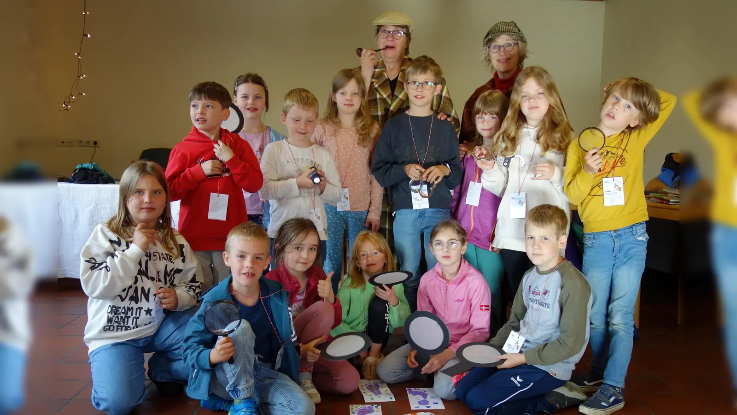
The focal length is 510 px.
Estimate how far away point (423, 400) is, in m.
2.500
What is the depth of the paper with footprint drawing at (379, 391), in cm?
257.4
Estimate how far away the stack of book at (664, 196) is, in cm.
369.7
